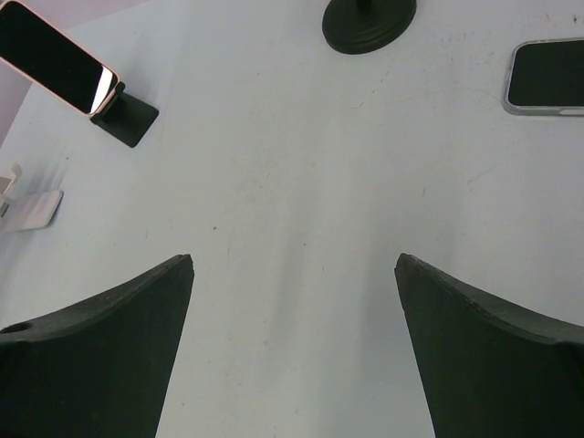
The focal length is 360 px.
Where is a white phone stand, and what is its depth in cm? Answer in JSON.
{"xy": [31, 212], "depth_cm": 57.5}
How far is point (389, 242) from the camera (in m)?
0.321
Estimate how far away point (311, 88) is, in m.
0.425
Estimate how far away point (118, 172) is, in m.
0.519
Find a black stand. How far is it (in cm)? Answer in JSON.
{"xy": [126, 118], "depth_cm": 54.7}
